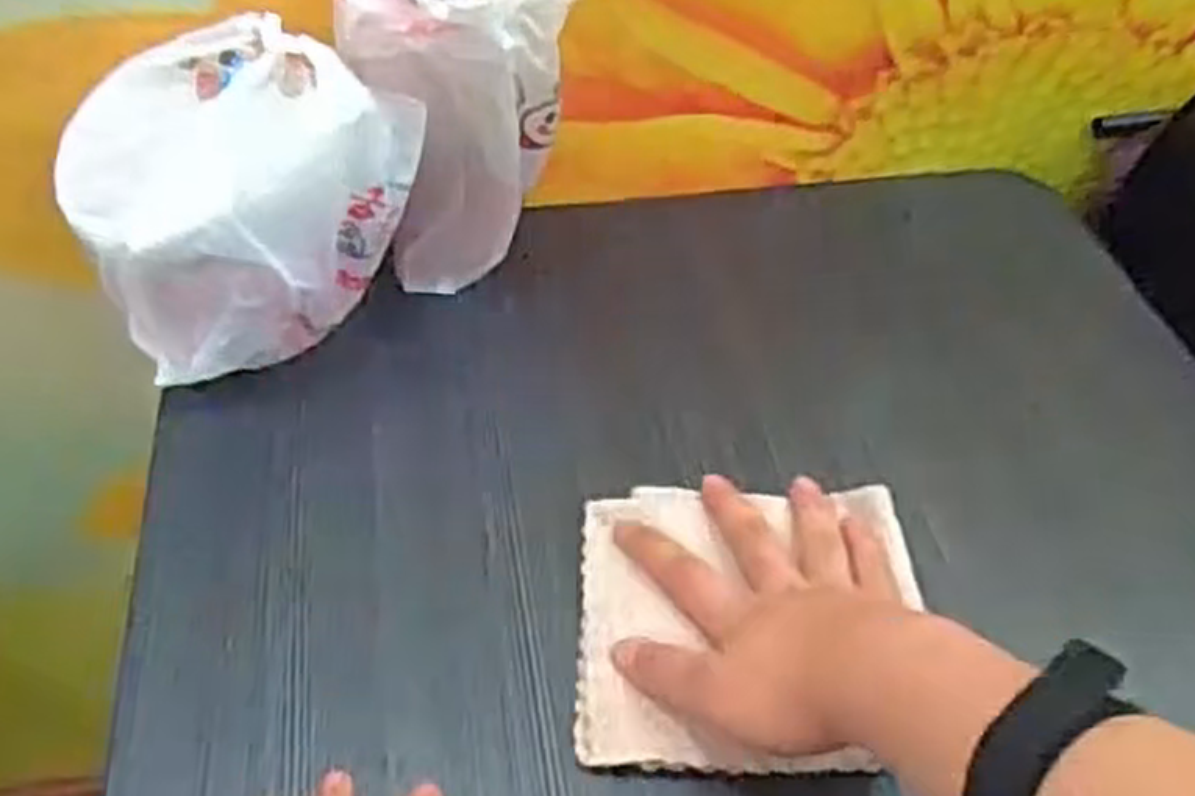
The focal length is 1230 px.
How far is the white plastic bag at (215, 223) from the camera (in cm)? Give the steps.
Edge pixels: (101, 284), (424, 108)
True span ≈ 20.2 cm
Span in the image = √((424 - 101)² + (284 - 108)²) = 368 px
Depth = focal length × true span / span in the image = 1230 × 20.2 / 368 = 67.5 cm
